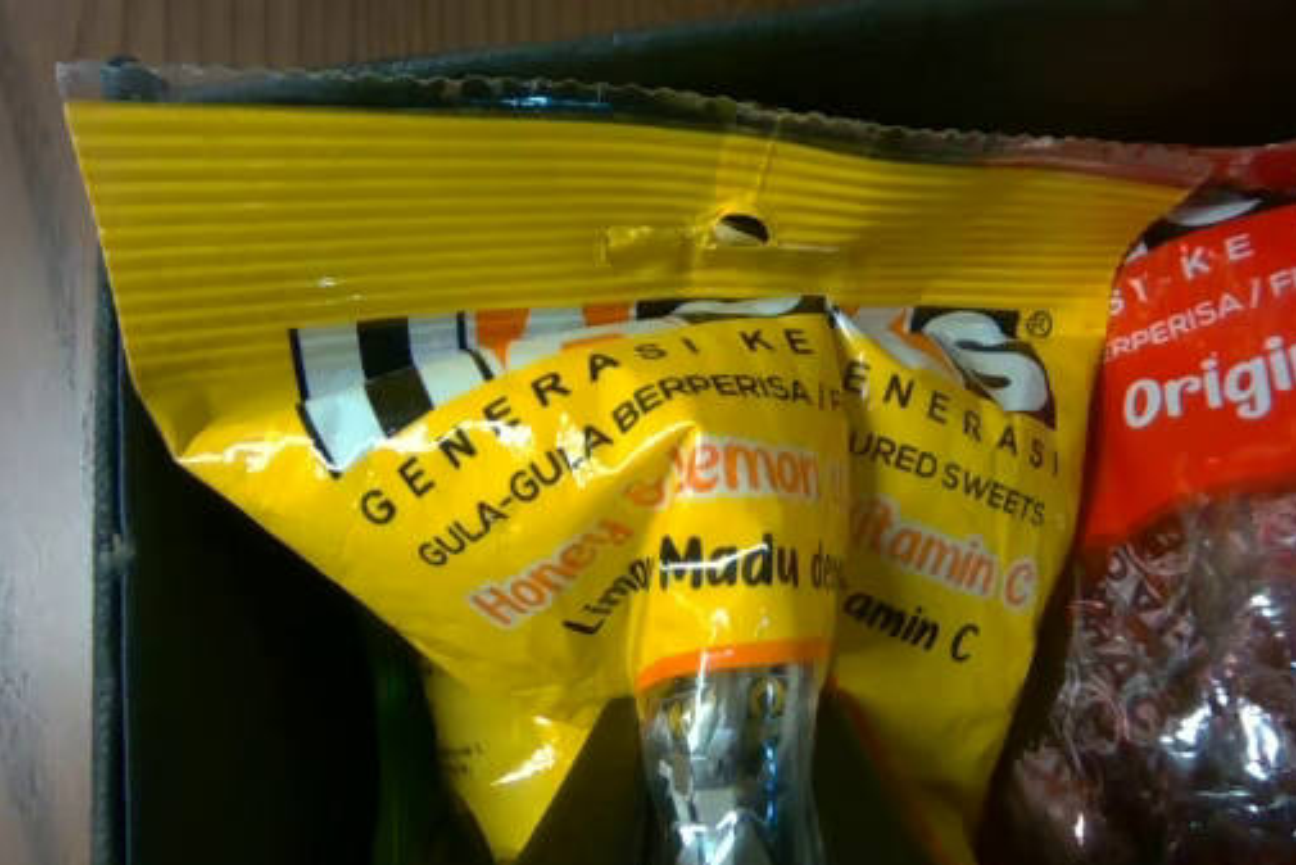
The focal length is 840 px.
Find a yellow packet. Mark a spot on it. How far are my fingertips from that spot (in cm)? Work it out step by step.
Where the fingertips would meet: pixel (706, 764), depth: about 9.5 cm
Yellow packet: pixel (491, 360), depth: about 8.3 cm
Ahead = object depth - fingertip depth = 8.3 - 9.5 = -1.2 cm
Right of the fingertips: about -2.1 cm
Down from the fingertips: about -4.5 cm
Distance = sqrt(ahead^2 + right^2 + down^2) = sqrt((-1.2)^2 + (-2.1)^2 + (-4.5)^2) = 5.1 cm
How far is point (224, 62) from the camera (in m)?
0.166
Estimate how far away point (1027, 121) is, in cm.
10.7
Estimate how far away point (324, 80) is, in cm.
7.0
